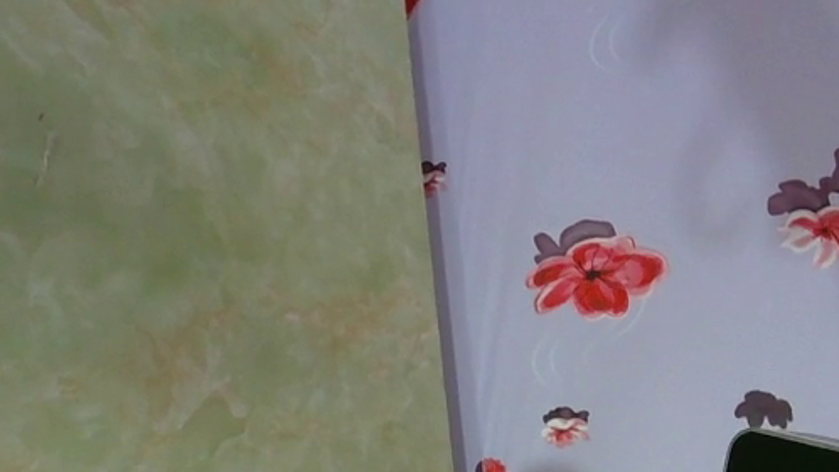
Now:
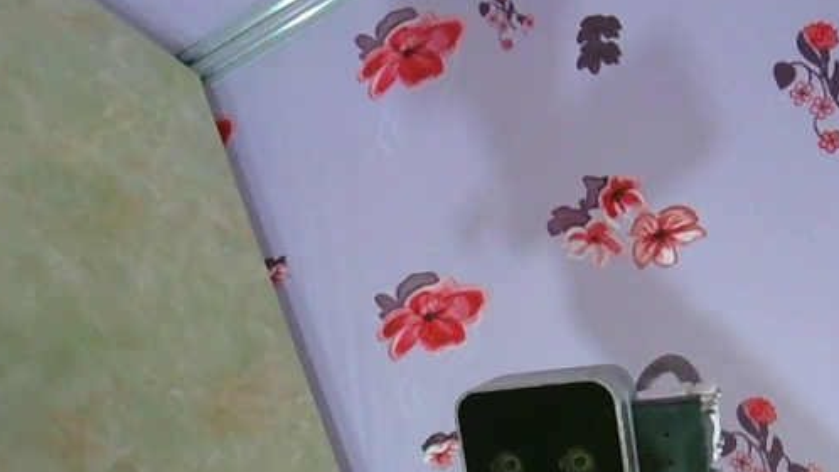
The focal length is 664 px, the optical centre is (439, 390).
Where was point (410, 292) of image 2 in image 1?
[577, 240]
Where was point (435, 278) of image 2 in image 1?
[611, 232]
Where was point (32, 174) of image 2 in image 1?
[180, 28]
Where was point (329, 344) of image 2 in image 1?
[470, 276]
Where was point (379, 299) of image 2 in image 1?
[540, 239]
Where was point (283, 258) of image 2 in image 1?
[443, 166]
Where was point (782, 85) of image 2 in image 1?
out of view
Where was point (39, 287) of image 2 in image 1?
[160, 174]
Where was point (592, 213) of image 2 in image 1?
[833, 198]
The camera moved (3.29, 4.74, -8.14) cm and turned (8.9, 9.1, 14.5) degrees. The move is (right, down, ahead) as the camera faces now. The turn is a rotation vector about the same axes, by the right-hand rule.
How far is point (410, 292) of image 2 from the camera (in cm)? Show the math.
Match in image 1: (577, 240)
Lens distortion: small
With the camera's turn undone = (577, 240) rotated by (-8.9, -9.1, -14.5) degrees = (441, 331)
Shift in y = 331 − 292 = 39 px
Pixels from centre = 331 − 390 = -59 px
Depth = (focal length × move down − pixels from centre × move ahead) / shift = (664 × 4.74 − (-59) × (-8.14)) / 39 = (3147.36 − 480.26) / 39 = 2667.1 / 39 = 68.4 cm
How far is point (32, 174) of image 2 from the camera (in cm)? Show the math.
Match in image 1: (180, 28)
Lens distortion: small
With the camera's turn undone = (180, 28) rotated by (-8.9, -9.1, -14.5) degrees = (-3, 216)
Shift in y = 216 − 174 = 42 px
Pixels from centre = 216 − 390 = -174 px
Depth = (focal length × move down − pixels from centre × move ahead) / shift = (664 × 4.74 − (-174) × (-8.14)) / 42 = (3147.36 − 1416.36) / 42 = 1731 / 42 = 41.2 cm
